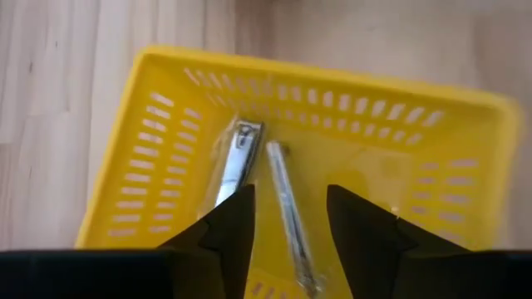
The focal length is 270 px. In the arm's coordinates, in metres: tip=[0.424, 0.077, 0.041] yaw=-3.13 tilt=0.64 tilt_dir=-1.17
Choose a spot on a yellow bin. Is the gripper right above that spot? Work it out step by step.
Yellow bin: pixel (132, 154)
Going straight down, the gripper lands at: (307, 203)
Error right in the image: about -0.077 m
Error up in the image: about 0.023 m
Image right, in the arm's axes = (cos(yaw), sin(yaw)) = (cos(-3.13), sin(-3.13)) = (-1.000, -0.012)
Image up, in the arm's axes = (-sin(yaw), cos(yaw)) = (0.012, -1.000)
Move = error right * image right + error up * image up = -0.077 * (-1.000, -0.012) + 0.023 * (0.012, -1.000) = (0.077, -0.022) m
New position = tip + move = (0.424, 0.077) + (0.077, -0.022) = (0.501, 0.055) m
Distance to move = sqrt(0.077^2 + (-0.022)^2) = 0.080 m
Lined up (within 0.02 m)? 0.080 >= 0.02, so no
